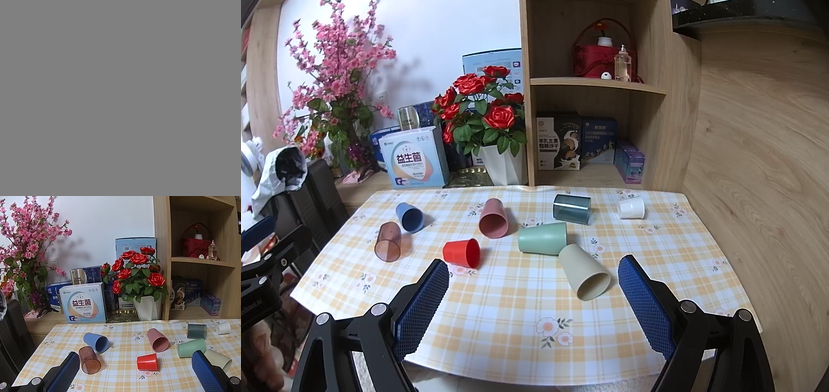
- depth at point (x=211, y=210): 676 mm
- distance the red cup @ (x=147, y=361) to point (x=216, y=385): 392 mm
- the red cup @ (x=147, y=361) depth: 410 mm
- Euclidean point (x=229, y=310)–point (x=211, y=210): 700 mm
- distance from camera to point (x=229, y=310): 674 mm
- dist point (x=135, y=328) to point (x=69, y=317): 453 mm
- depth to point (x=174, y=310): 924 mm
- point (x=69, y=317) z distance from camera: 875 mm
